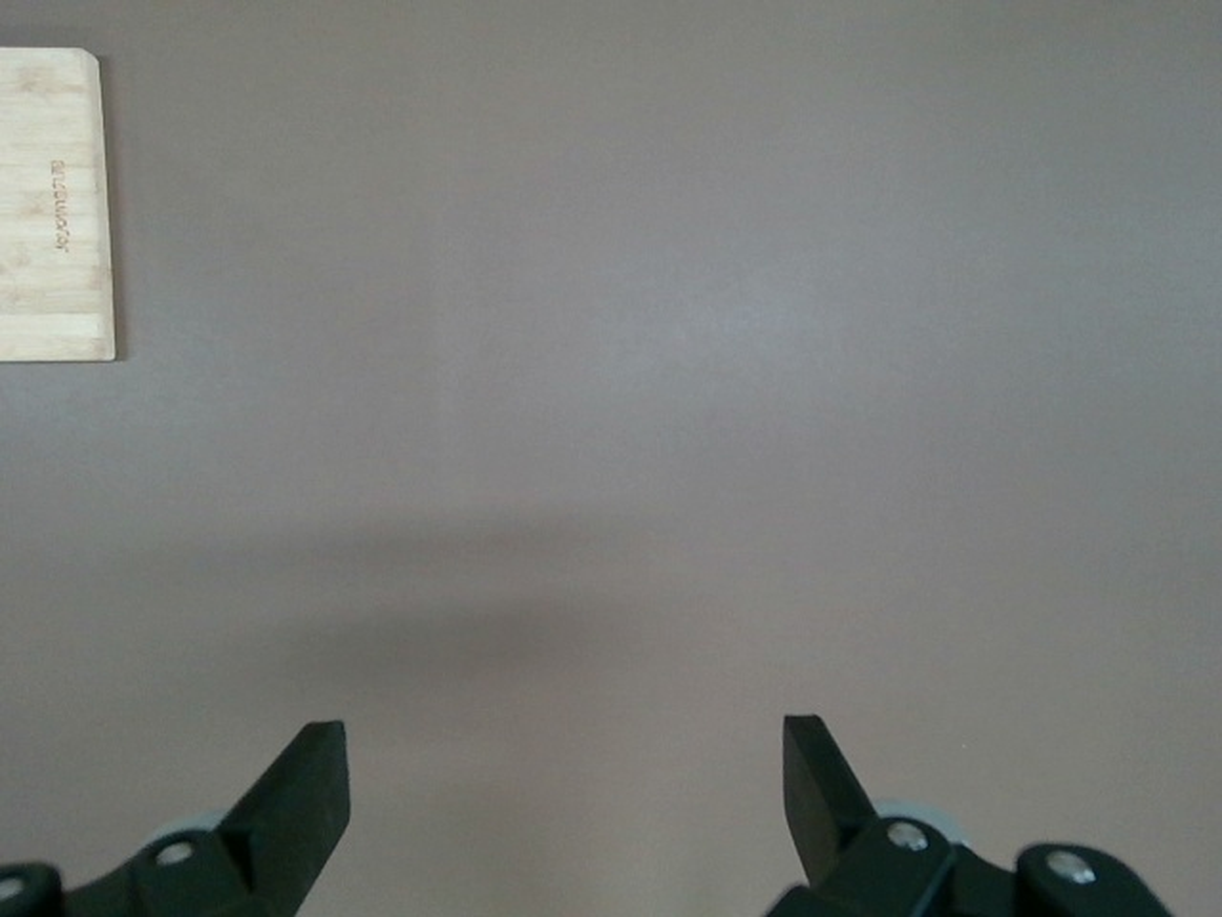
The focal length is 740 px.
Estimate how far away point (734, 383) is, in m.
0.604
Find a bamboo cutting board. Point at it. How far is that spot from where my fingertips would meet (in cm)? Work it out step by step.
Where the fingertips would meet: pixel (567, 730), depth ≈ 16.4 cm
Bamboo cutting board: pixel (58, 300), depth ≈ 57.9 cm
Ahead = object depth − fingertip depth = 57.9 − 16.4 = 41.5 cm
Right of the fingertips ≈ -43.1 cm
Down from the fingertips ≈ -18.7 cm
Total distance = √(ahead² + right² + down²) = √(41.5² + (-43.1)² + (-18.7)²) = 62.7 cm
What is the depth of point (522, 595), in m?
0.616
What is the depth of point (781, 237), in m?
0.596
